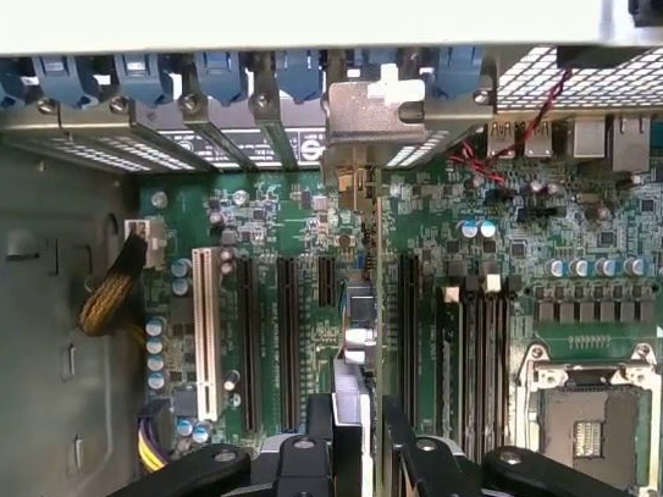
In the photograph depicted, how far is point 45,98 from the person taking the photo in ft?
0.43

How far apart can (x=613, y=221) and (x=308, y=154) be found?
162 millimetres

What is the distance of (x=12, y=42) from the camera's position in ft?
0.30

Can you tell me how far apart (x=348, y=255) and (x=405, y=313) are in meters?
0.04

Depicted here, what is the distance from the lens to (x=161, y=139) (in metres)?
0.16

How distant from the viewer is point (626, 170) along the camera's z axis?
8.57 inches

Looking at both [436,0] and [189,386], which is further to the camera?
[189,386]

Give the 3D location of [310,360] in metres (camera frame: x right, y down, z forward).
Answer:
(-0.011, 0.058, 0.247)

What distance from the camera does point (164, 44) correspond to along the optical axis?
0.09 meters

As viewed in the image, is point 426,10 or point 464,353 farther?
point 464,353

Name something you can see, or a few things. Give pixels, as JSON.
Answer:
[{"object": "gpu", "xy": [376, 282]}]

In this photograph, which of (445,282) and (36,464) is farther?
(445,282)

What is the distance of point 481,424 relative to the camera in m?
0.25

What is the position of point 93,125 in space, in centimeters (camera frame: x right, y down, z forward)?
(-6.7, -3.5, 13.4)

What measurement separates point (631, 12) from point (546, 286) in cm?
17.4

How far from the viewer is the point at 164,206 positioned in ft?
0.80

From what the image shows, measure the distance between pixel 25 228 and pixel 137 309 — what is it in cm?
9.0

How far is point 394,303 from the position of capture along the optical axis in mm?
246
